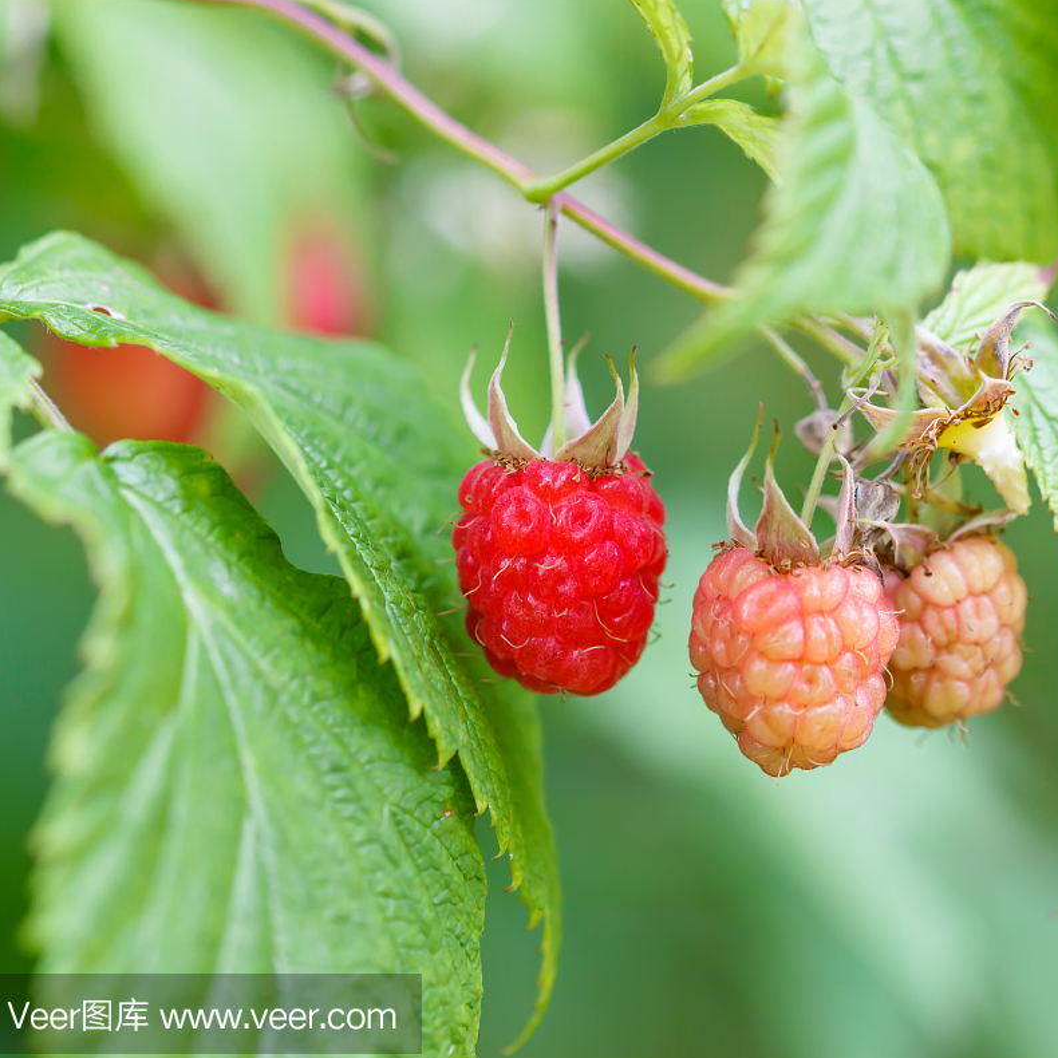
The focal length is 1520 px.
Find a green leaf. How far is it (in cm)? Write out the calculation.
Location: (352, 497)
Edge pixels: (70, 235), (559, 940)
Span in pixels = √((559 − 70)² + (940 − 235)²) = 858 px
Real span ≈ 7.5 cm
Depth = focal length × real span ÷ span in pixels = 1520 × 7.5 ÷ 858 = 13.3 cm
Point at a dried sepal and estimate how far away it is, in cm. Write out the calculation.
Location: (577, 425)
Edge pixels: (460, 405), (634, 430)
Span in pixels = √((634 − 460)² + (430 − 405)²) = 176 px
Real span ≈ 1.5 cm
Depth = focal length × real span ÷ span in pixels = 1520 × 1.5 ÷ 176 = 13.0 cm
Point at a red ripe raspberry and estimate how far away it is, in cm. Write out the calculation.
Location: (560, 569)
Edge pixels: (547, 461), (576, 691)
Span in pixels = √((576 − 547)² + (691 − 461)²) = 232 px
Real span ≈ 1.9 cm
Depth = focal length × real span ÷ span in pixels = 1520 × 1.9 ÷ 232 = 12.4 cm
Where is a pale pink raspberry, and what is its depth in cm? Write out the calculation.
Location: (792, 656)
Edge pixels: (739, 547), (837, 754)
Span in pixels = √((837 − 739)² + (754 − 547)²) = 229 px
Real span ≈ 1.8 cm
Depth = focal length × real span ÷ span in pixels = 1520 × 1.8 ÷ 229 = 11.9 cm
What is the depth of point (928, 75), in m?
0.13
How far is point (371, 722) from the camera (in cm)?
11.2
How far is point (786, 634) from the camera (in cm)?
11.9
